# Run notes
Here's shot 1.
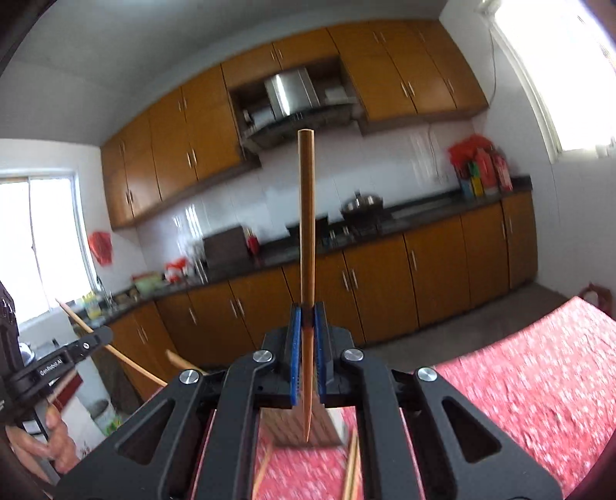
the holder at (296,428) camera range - 0.29 metres
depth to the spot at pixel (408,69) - 1.29 metres
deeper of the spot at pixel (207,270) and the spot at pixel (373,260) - the spot at pixel (207,270)
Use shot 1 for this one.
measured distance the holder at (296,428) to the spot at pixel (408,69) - 2.08 metres
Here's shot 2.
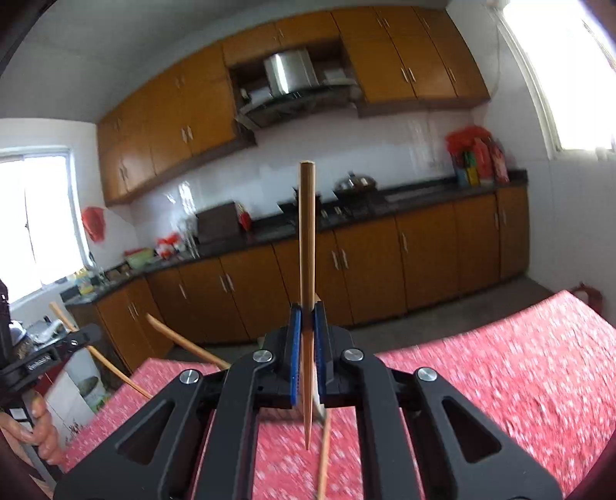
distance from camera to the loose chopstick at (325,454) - 0.25 metres
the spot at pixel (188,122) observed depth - 1.48 metres
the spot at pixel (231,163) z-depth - 1.91 metres
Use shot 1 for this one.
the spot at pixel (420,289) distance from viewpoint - 1.38 metres
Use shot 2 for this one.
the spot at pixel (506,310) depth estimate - 1.14 metres
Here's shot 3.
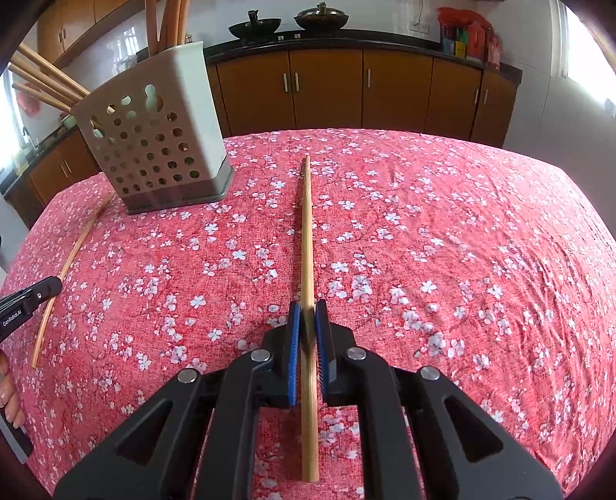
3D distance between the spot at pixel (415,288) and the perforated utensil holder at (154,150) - 0.23 metres
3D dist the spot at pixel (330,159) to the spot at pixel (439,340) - 0.20 metres
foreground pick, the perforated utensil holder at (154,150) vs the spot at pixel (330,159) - the perforated utensil holder at (154,150)
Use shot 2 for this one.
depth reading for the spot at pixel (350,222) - 1.38 metres
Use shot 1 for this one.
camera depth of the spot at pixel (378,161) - 1.81 metres
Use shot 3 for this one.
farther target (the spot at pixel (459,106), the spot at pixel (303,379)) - the spot at pixel (459,106)
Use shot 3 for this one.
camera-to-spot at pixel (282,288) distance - 0.14 metres
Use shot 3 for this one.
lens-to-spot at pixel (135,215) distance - 0.21 metres
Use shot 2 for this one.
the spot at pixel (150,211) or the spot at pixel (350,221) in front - the spot at pixel (350,221)
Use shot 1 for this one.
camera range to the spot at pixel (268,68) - 1.41 metres
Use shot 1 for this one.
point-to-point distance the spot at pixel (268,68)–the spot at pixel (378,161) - 1.17 metres
